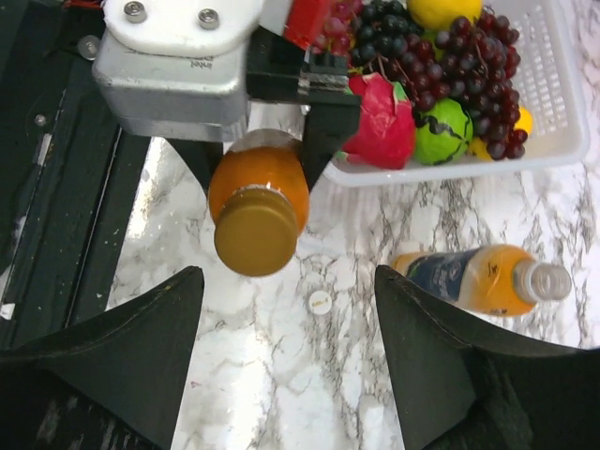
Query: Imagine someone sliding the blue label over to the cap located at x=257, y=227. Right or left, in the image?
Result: left
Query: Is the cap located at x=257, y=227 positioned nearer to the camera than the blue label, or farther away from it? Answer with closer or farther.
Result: closer
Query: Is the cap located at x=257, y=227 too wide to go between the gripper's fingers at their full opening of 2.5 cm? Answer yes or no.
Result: Yes
